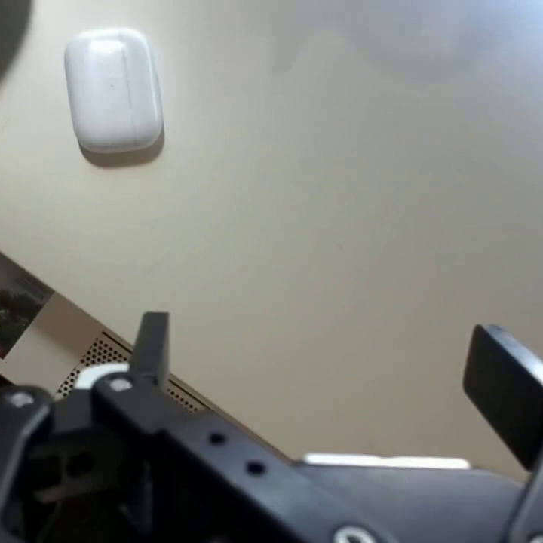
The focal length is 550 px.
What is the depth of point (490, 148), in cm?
37.4
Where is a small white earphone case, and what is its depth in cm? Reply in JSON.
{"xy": [114, 91], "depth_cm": 33.1}
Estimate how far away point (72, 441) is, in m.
0.11
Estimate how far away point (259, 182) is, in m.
0.36
